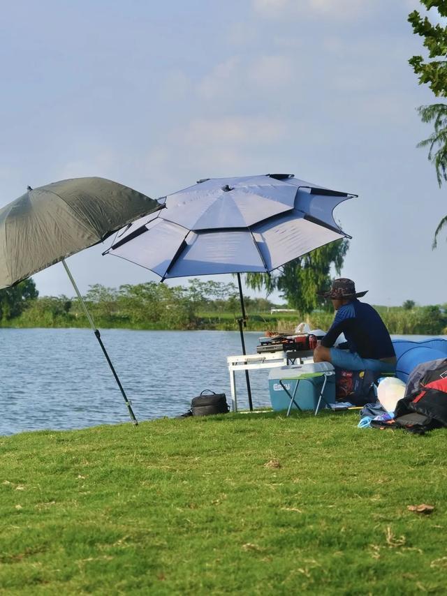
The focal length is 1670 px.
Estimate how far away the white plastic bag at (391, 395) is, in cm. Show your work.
Opposite edges: (391, 376), (391, 413)
Physical size ≈ 30.5 cm
Apparent size = 413 − 376 = 37 px
Distance from the camera = focal length × physical size / apparent size = 1670 × 30.5 / 37 = 1376.6 cm
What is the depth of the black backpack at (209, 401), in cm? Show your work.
Opposite edges: (190, 406), (228, 406)
Physical size ≈ 37.8 cm
Apparent size = 228 − 190 = 38 px
Distance from the camera = focal length × physical size / apparent size = 1670 × 37.8 / 38 = 1661.2 cm
